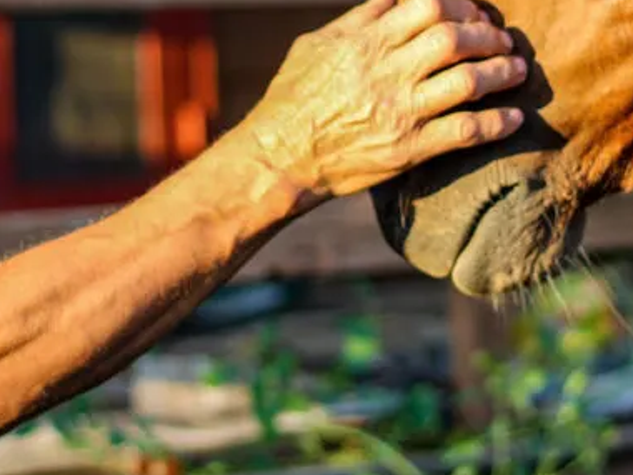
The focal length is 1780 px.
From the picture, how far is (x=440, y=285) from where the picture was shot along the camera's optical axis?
5.00 meters

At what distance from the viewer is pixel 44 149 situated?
613 centimetres

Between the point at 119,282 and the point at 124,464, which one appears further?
the point at 124,464

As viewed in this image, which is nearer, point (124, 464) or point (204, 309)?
point (124, 464)

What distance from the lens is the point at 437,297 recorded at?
529 cm

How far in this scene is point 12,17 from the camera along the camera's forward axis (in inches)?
238

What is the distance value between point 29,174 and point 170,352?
163 cm

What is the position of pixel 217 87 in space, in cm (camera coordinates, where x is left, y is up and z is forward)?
(35, 53, 622)

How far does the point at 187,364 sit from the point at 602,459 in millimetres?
962

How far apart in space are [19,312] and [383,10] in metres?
0.42

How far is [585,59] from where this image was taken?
1.76 meters

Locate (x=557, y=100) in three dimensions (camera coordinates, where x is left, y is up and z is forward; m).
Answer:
(-0.24, 0.14, 1.76)

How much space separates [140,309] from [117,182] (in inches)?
186

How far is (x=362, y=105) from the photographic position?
5.01ft

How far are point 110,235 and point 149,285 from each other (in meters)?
0.05

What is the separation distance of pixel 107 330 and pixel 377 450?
1651 mm

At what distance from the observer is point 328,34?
5.09ft

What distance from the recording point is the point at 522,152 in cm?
173

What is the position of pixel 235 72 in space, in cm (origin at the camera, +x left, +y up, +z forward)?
(29, 58, 628)

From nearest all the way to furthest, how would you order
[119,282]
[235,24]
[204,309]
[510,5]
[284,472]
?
[119,282]
[510,5]
[284,472]
[204,309]
[235,24]

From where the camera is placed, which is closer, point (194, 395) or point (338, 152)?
point (338, 152)

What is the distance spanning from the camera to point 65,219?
278 centimetres

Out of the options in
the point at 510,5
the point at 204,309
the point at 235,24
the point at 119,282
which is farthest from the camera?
the point at 235,24
